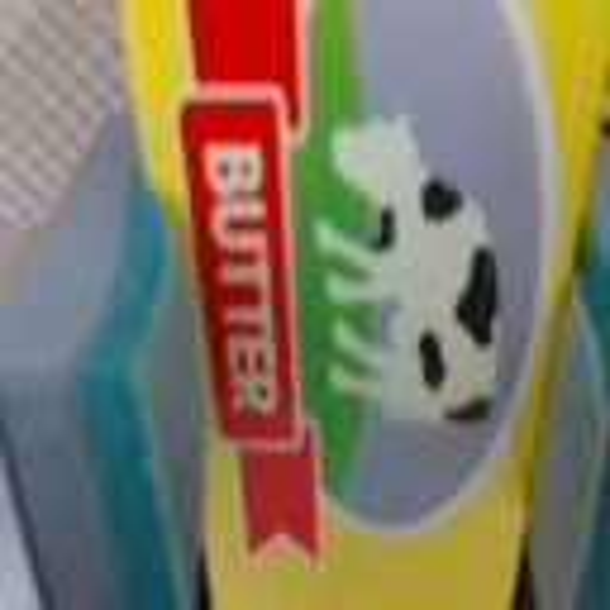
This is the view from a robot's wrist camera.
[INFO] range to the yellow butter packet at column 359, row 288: 0.062 m
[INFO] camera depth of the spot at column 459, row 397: 0.066 m
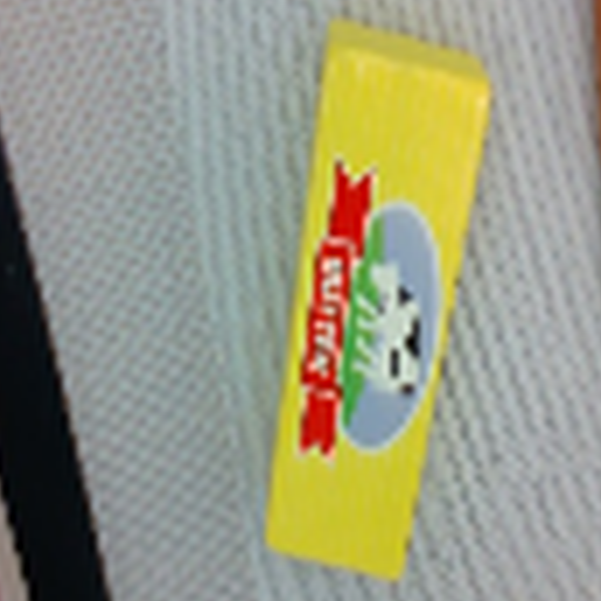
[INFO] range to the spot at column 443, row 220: 0.205 m
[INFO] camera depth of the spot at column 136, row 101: 0.199 m
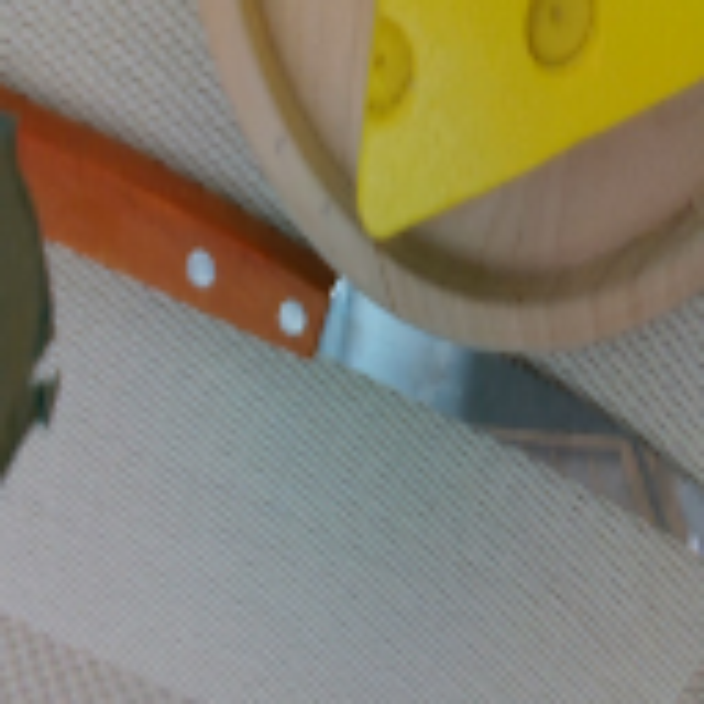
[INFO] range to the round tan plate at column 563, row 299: 0.130 m
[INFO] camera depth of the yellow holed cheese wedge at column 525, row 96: 0.099 m
